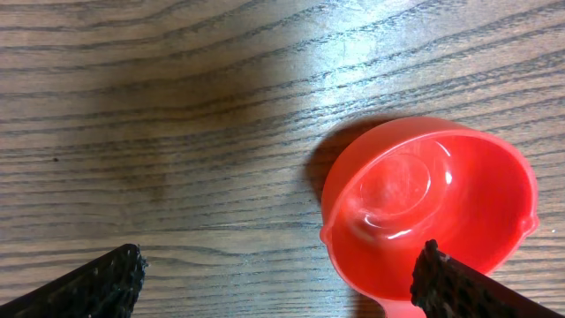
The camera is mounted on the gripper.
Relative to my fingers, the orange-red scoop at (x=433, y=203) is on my right.
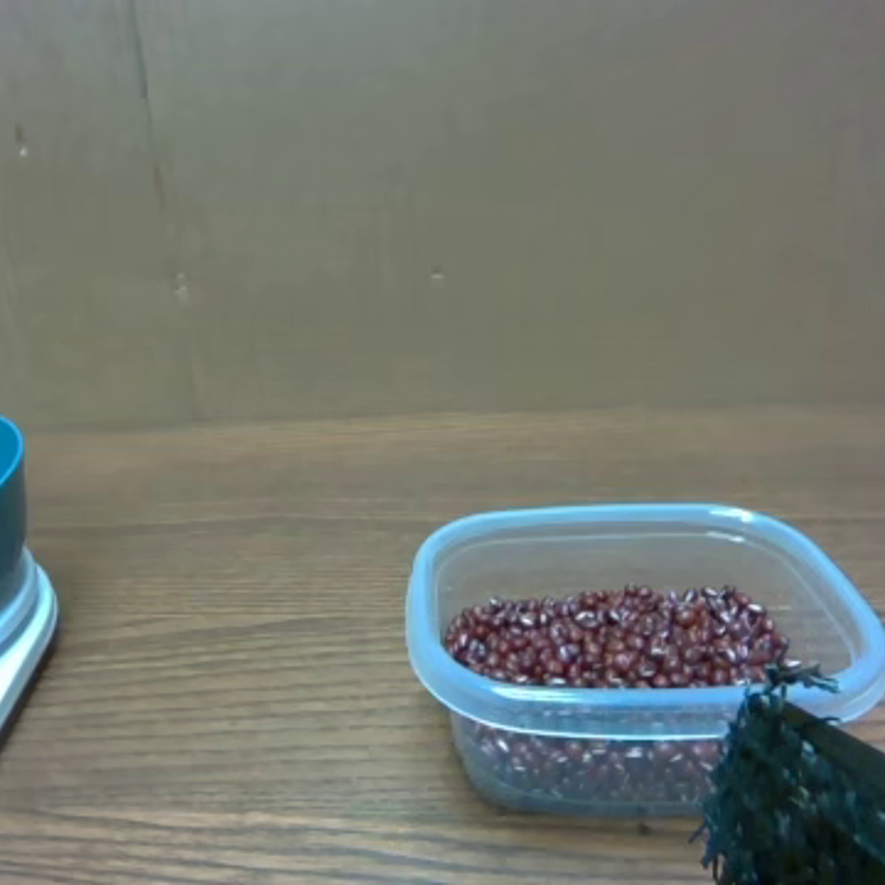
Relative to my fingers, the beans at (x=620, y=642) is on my right.
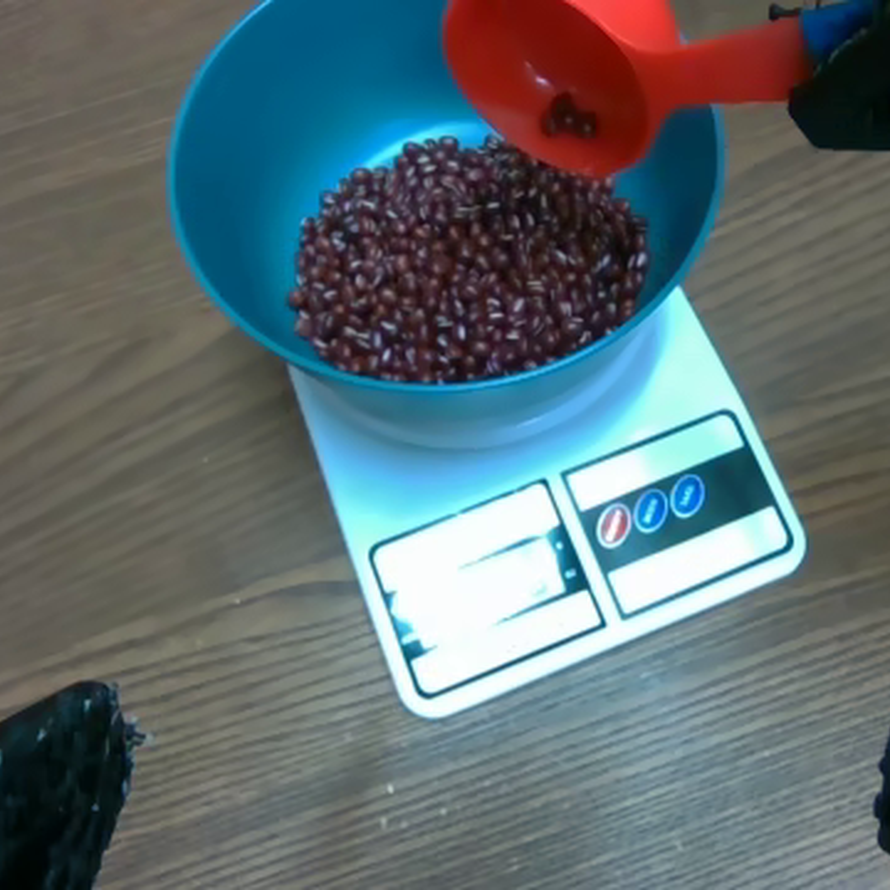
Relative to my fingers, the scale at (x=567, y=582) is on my right.
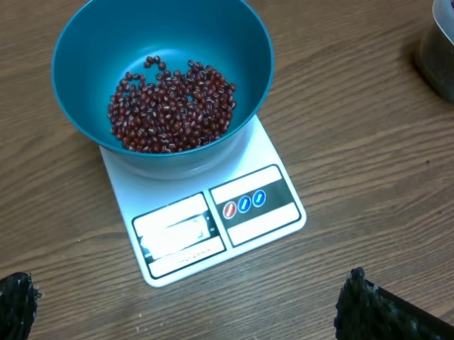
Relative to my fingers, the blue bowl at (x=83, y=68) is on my left.
